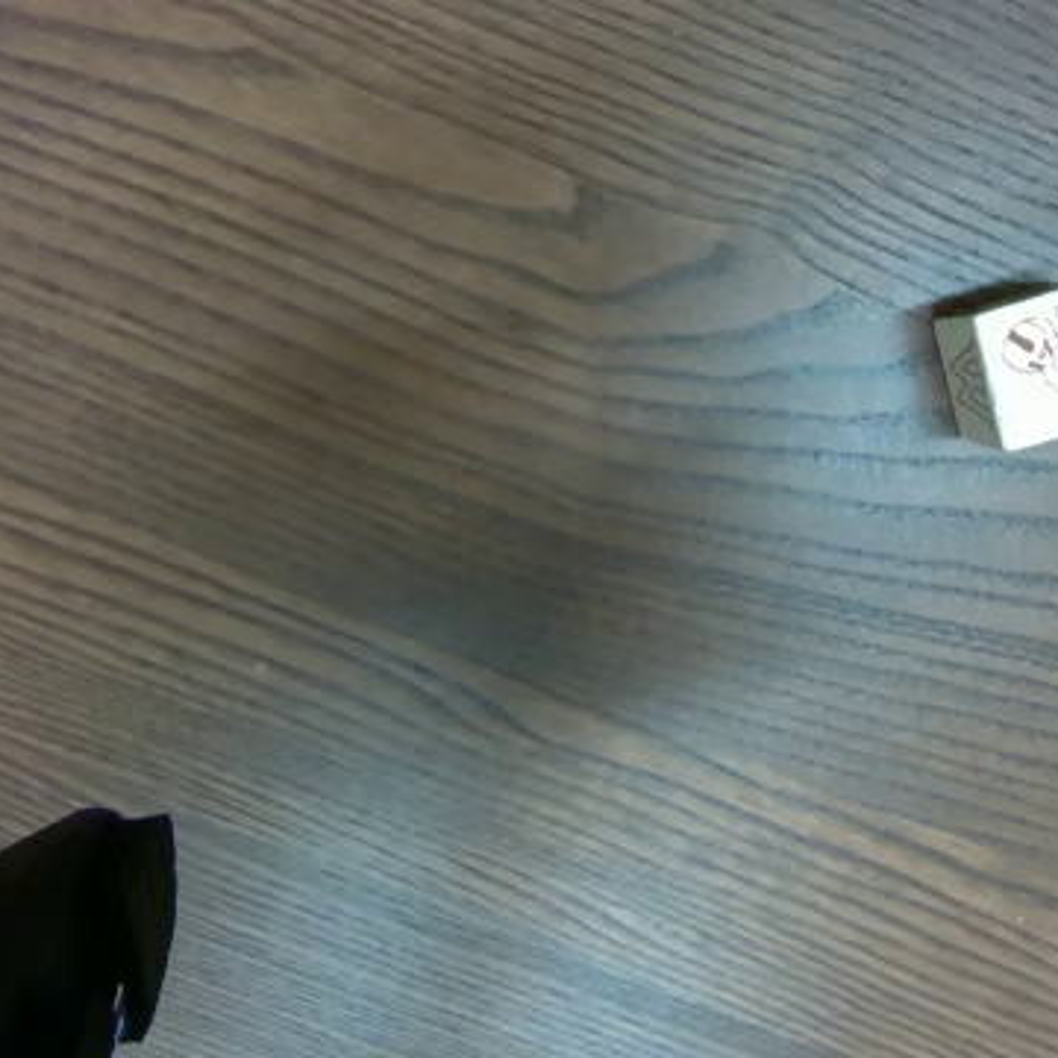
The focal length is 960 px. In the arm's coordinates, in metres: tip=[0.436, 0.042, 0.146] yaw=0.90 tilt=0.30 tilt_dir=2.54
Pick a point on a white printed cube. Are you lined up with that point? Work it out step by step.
White printed cube: pixel (1035, 362)
Spot straight below the gripper: (613, 568)
Offset right in the image ≈ 0.090 m
Offset up in the image ≈ 0.052 m
Image right, in the arm's axes = (cos(yaw), sin(yaw)) = (cos(0.90), sin(0.90)) = (0.622, 0.783)
Image up, in the arm's axes = (-sin(yaw), cos(yaw)) = (-0.783, 0.622)
Move = offset right · image right + offset up · image up = 0.090 · (0.622, 0.783) + 0.052 · (-0.783, 0.622) = (0.015, 0.103) m
New position = tip + move = (0.436, 0.042) + (0.015, 0.103) = (0.451, 0.145) m
Length of the move = √(0.015² + 0.103²) = 0.104 m
Lined up (within 0.02 m)? 0.104 ≥ 0.02, so no
